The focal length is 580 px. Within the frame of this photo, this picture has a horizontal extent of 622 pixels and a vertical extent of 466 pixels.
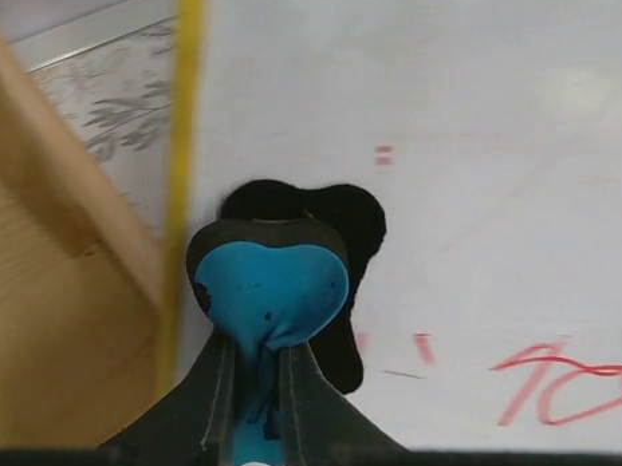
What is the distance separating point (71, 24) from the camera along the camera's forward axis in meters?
0.311

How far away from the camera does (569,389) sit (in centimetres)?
16.5

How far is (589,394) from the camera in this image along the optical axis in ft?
0.544

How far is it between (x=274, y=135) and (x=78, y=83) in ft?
0.714

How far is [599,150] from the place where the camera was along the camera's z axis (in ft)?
0.399

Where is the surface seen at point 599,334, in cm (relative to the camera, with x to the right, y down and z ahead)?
(7.3, 2.6, 15.0)

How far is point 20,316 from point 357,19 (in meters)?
0.214

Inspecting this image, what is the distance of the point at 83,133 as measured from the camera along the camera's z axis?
0.291 m

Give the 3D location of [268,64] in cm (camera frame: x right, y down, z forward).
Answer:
(-0.9, -3.3, 11.7)

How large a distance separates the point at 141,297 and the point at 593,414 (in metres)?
0.186

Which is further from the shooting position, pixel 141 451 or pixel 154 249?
pixel 154 249

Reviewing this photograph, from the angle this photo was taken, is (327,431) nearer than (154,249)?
Yes

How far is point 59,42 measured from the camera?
0.307 metres

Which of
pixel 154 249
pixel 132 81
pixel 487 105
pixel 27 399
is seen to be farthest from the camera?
pixel 132 81

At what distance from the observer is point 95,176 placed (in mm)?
226

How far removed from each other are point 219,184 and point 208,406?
58mm

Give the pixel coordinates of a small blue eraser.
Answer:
(272, 285)

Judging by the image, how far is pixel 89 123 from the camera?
29.4 centimetres
